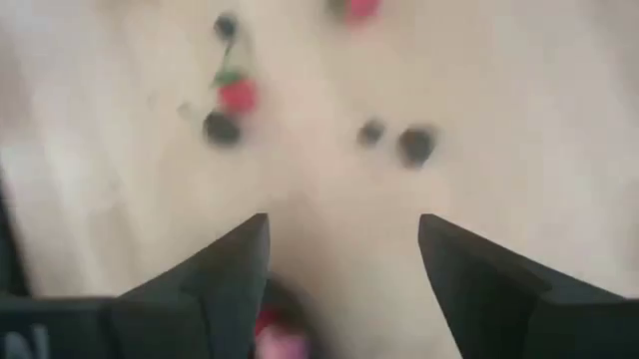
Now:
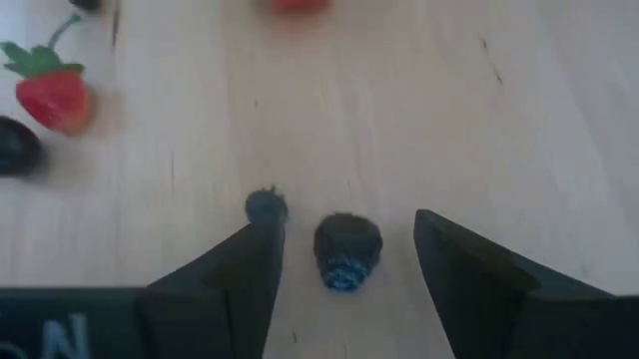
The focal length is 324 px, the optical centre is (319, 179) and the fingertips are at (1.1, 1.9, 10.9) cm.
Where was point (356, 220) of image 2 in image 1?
[418, 134]
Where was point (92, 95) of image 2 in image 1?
[253, 90]
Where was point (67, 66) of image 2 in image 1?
[241, 76]
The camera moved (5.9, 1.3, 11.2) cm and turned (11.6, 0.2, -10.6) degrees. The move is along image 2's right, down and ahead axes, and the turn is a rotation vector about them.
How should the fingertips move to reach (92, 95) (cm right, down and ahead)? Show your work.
Same point in image 1: (253, 90)
Lens distortion: small
With the camera's turn undone = (253, 90) rotated by (-11.6, -0.2, 10.6) degrees = (265, 147)
Shift in x = 265 - 92 = 173 px
Pixels from centre = 265 - 319 = -54 px
Depth = (focal length · move right - pixels from centre · move ahead) / shift = (324 · 5.9 - (-54) · 11.2) / 173 = (1911.6 - (-604.8)) / 173 = 2516.4 / 173 = 14.5 cm
Right of the camera ≈ -10.3 cm
Down from the camera ≈ -3.9 cm
From the fingertips = (right, down, depth) - fingertips = (-10.3, -3.9, 14.5) - (1.1, 1.9, 10.9) = (-11.4, -5.8, 3.6) cm
Between the fingers? no
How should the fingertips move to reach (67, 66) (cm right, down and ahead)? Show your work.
Same point in image 1: (241, 76)
Lens distortion: small
With the camera's turn undone = (241, 76) rotated by (-11.6, -0.2, 10.6) degrees = (257, 132)
Shift in x = 257 - 67 = 190 px
Pixels from centre = 257 - 319 = -62 px
Depth = (focal length · move right - pixels from centre · move ahead) / shift = (324 · 5.9 - (-62) · 11.2) / 190 = (1911.6 - (-694.4)) / 190 = 2606 / 190 = 13.7 cm
Right of the camera ≈ -10.8 cm
Down from the camera ≈ -4.9 cm
From the fingertips = (right, down, depth) - fingertips = (-10.8, -4.9, 13.7) - (1.1, 1.9, 10.9) = (-11.9, -6.8, 2.8) cm
Between the fingers? no
